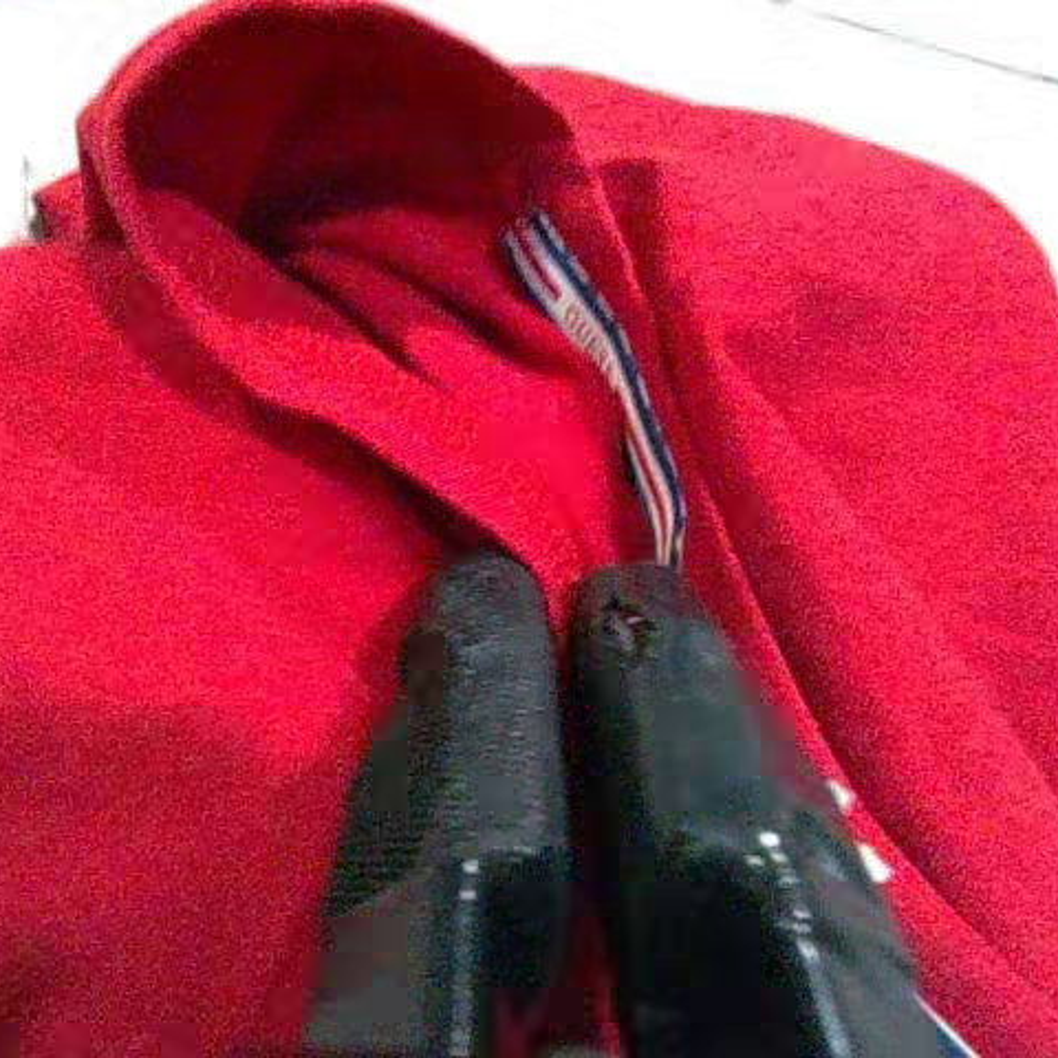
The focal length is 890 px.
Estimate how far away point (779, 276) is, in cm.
12.5
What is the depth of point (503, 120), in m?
0.112
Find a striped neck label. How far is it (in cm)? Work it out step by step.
Position in the image: (600, 355)
Endpoints: (529, 214), (685, 540)
Size in the image = √((685 - 529)² + (540 - 214)²) = 361 px
Real size ≈ 4.9 cm
Distance from the camera = focal length · real size / size in the image = 890 · 4.9 / 361 = 12.1 cm
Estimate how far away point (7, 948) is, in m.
0.074
